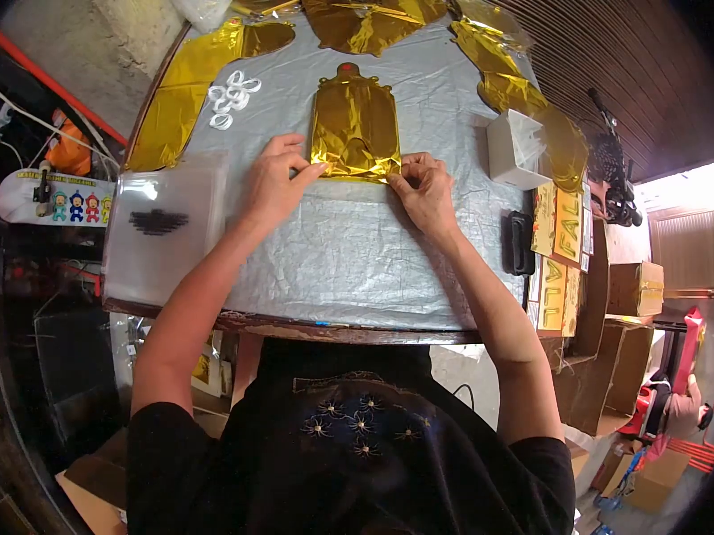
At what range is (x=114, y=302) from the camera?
0.31 m

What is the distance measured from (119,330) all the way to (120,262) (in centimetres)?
70.9

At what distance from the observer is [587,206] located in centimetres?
41.2

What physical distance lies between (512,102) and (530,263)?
34.8 centimetres

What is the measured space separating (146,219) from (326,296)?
0.31 metres

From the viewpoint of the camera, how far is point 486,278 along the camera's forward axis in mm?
328

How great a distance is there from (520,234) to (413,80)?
0.34 meters

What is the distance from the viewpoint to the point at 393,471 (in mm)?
195

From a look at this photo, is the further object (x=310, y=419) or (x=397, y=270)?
(x=397, y=270)

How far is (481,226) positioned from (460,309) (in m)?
0.14

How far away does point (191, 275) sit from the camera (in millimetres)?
283

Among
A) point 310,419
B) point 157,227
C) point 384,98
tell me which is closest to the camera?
point 310,419

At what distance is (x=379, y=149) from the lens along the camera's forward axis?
38.9 centimetres

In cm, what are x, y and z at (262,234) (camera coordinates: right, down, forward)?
(-11.2, -3.9, 31.4)

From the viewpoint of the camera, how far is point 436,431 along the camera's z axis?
0.24 meters

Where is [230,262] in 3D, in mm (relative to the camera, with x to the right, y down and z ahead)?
(-148, -6, 301)

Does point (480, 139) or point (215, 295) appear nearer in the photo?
point (215, 295)

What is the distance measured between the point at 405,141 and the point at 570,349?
1.14m

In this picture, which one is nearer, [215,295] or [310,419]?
[310,419]

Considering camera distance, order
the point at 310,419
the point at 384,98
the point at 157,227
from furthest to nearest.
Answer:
the point at 384,98 > the point at 157,227 > the point at 310,419

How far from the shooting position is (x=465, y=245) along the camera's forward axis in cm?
33.9

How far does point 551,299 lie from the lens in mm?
426

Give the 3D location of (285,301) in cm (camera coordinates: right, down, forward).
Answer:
(-9.9, 4.7, 37.3)
